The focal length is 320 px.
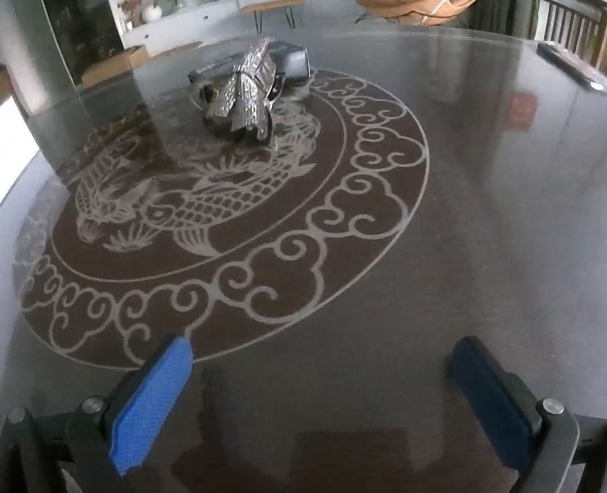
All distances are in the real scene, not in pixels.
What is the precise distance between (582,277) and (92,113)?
53.9cm

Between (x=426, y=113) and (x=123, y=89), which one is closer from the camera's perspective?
(x=426, y=113)

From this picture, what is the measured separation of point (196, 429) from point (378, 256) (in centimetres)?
11.3

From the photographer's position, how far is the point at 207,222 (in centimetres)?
17.6

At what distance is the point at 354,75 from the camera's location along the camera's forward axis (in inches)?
11.10

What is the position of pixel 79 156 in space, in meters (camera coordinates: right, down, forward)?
(-0.238, -0.093, 0.259)

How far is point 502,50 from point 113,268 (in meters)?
0.548

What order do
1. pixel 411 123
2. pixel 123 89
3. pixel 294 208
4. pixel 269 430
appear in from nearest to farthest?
pixel 269 430 < pixel 294 208 < pixel 411 123 < pixel 123 89

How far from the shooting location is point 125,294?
0.149 meters

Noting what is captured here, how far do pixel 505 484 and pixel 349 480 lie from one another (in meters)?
0.062

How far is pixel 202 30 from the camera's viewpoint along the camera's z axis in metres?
2.211

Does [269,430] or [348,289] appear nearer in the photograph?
[269,430]

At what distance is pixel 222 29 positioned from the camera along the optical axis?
221.3cm

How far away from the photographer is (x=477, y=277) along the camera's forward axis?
13.2 centimetres

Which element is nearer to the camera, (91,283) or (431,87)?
(91,283)

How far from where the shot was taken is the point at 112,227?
0.183 metres

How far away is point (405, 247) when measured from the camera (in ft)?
0.486

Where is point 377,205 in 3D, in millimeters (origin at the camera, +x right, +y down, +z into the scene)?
(40, -22, 168)

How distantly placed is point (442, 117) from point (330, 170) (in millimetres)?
112

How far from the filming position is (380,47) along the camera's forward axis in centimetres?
34.0

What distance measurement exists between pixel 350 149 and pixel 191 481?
20.6 centimetres

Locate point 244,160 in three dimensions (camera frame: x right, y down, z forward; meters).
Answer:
(-0.041, -0.059, 0.208)

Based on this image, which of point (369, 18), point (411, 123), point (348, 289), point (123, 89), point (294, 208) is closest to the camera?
point (348, 289)
